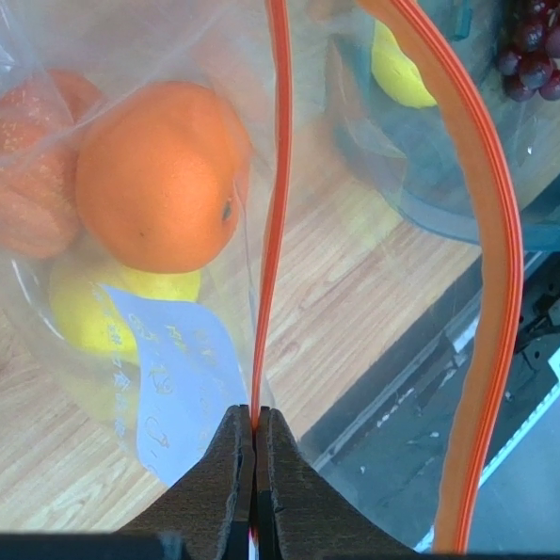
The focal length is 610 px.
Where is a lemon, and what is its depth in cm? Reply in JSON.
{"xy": [394, 72], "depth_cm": 36.0}
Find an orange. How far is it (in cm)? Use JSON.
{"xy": [164, 152], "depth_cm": 22.0}
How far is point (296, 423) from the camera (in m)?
0.42
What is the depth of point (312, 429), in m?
0.43
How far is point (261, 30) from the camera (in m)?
0.34
